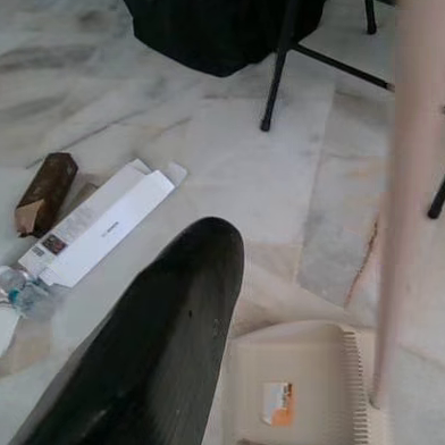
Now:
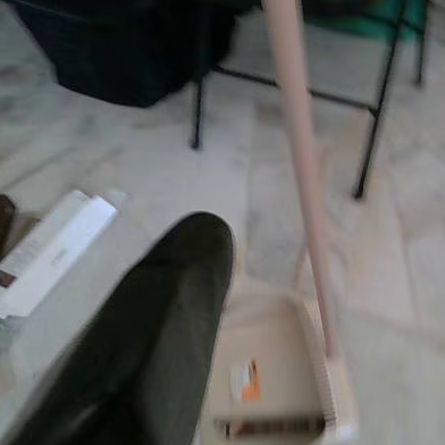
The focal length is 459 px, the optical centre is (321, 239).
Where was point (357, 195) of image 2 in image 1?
[433, 213]
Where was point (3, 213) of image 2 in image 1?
[64, 174]
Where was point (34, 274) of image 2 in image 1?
[84, 243]
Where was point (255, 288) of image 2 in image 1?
[303, 301]
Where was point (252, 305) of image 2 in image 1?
[298, 324]
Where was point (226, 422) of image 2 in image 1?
out of view
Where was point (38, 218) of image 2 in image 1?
[95, 184]
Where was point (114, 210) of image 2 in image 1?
[170, 186]
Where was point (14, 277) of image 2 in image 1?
[64, 244]
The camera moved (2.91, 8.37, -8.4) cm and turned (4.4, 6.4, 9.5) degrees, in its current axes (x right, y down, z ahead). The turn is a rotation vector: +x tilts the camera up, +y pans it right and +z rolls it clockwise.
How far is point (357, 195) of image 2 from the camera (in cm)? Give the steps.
In image 1: (433, 213)
Lens distortion: small
Corrected for the turn = (433, 213) rotated by (-4.4, -6.4, -9.5) degrees = (377, 235)
Disparity in y = 235 - 195 = 40 px
Pixels from centre = 235 - 239 = -4 px
Depth = (focal length * move down - pixels from centre * move ahead) / disparity = (459 * 8.37 - (-4) * (-8.4)) / 40 = (3841.83 - 33.6) / 40 = 3808.23 / 40 = 95.2 cm
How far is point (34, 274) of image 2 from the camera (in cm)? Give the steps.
In image 1: (84, 243)
Lens distortion: small
Corrected for the turn = (84, 243) rotated by (-4.4, -6.4, -9.5) degrees = (20, 326)
Disparity in y = 326 - 274 = 52 px
Pixels from centre = 326 - 239 = 87 px
Depth = (focal length * move down - pixels from centre * move ahead) / disparity = (459 * 8.37 - 87 * (-8.4)) / 52 = (3841.83 - (-730.8)) / 52 = 4572.63 / 52 = 87.9 cm
